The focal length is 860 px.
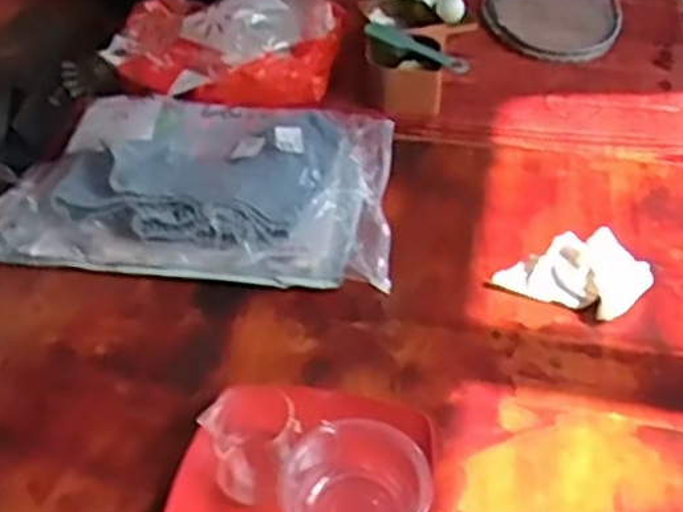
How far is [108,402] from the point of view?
2.618 ft

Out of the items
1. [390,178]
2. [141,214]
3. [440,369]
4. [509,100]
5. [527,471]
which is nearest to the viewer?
[527,471]

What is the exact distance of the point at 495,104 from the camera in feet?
3.62

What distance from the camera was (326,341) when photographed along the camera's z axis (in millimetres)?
821

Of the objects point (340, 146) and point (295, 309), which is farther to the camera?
point (340, 146)

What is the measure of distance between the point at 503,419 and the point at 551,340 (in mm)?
109

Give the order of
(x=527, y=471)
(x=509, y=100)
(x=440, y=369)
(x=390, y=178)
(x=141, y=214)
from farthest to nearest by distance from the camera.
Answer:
(x=509, y=100) → (x=390, y=178) → (x=141, y=214) → (x=440, y=369) → (x=527, y=471)

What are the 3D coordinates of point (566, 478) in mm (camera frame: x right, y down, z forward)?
(191, 188, 710)

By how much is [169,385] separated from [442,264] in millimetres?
306

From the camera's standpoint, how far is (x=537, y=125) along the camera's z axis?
1.07 m

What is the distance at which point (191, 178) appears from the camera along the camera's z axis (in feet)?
3.05

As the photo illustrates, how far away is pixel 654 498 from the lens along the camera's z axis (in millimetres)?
696

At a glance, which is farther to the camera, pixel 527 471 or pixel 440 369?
pixel 440 369

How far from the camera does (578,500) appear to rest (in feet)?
2.28

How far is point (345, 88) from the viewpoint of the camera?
1.12 metres

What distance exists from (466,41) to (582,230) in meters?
0.40

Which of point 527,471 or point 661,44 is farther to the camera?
point 661,44

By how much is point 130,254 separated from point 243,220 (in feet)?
0.39

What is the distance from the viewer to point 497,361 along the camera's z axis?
0.80m

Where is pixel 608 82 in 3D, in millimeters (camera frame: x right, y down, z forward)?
(362, -235, 1156)

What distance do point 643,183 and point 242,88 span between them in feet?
1.60

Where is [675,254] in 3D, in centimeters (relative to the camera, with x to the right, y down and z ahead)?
(35.9, -0.3, 90.2)

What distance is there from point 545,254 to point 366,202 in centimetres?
20.2
